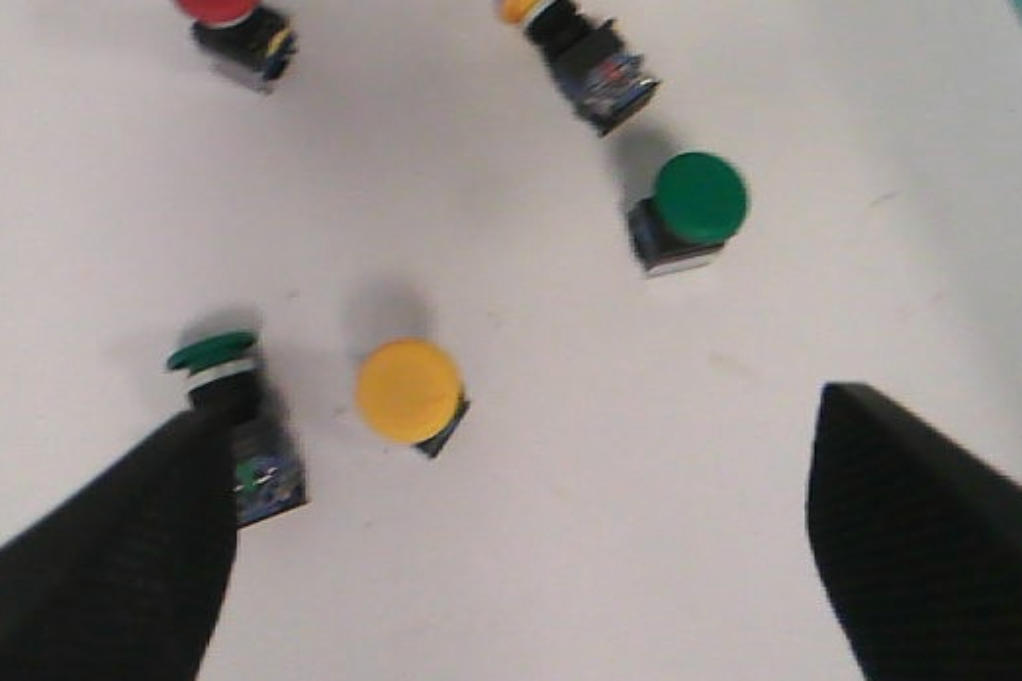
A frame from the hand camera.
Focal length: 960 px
the green-capped button at (699, 190) physical width: 0.037 meters
